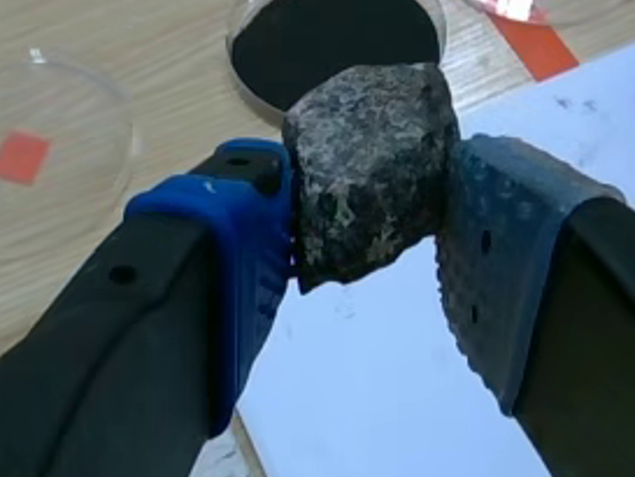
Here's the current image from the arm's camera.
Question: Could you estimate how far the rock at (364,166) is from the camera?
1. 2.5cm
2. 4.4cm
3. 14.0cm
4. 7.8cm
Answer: 3.

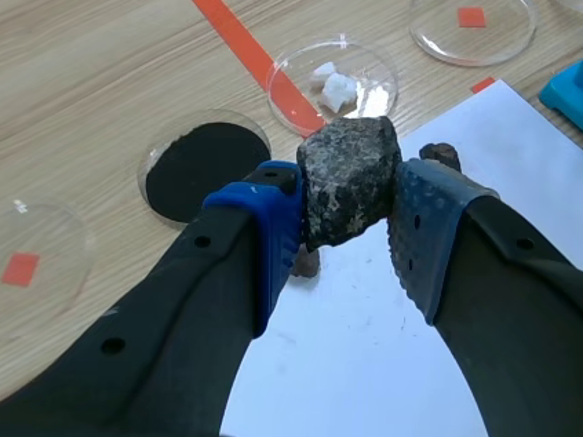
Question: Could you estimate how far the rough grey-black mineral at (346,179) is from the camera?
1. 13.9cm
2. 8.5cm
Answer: 1.

